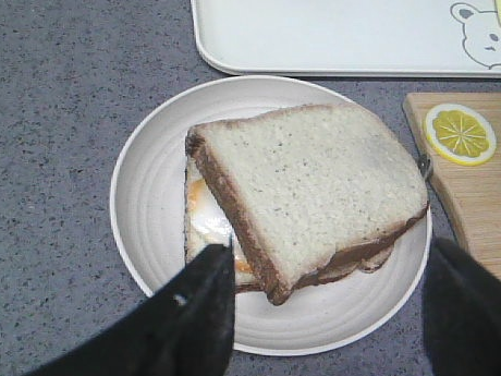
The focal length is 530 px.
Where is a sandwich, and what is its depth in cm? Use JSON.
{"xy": [316, 185], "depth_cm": 31.4}
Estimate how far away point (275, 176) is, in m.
0.31
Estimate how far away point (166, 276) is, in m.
0.30
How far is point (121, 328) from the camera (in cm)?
8.1
